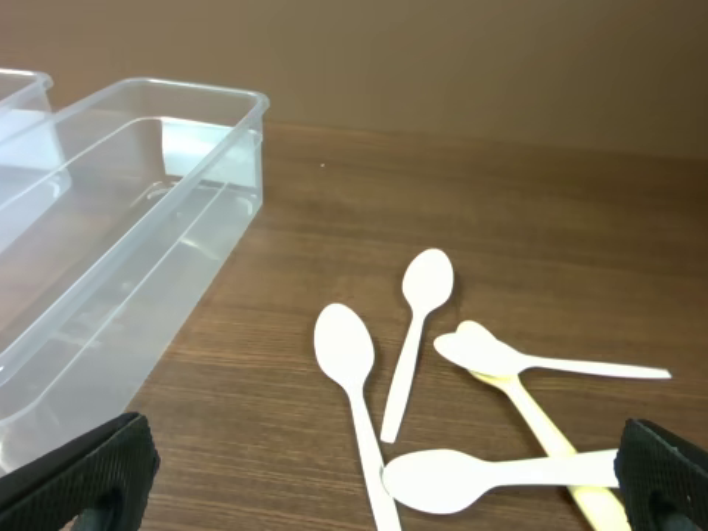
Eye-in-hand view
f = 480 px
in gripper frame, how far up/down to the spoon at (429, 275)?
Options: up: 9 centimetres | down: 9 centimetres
down: 9 centimetres

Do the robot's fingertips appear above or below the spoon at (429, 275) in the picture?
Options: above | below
below

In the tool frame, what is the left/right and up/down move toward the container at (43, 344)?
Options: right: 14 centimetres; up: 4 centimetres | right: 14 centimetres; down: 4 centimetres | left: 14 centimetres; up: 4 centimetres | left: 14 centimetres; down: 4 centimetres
left: 14 centimetres; down: 4 centimetres

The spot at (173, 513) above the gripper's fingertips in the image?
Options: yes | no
no

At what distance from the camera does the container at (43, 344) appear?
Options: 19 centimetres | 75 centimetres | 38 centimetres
19 centimetres

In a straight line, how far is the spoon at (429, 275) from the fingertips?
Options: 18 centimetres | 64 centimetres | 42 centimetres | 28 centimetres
28 centimetres

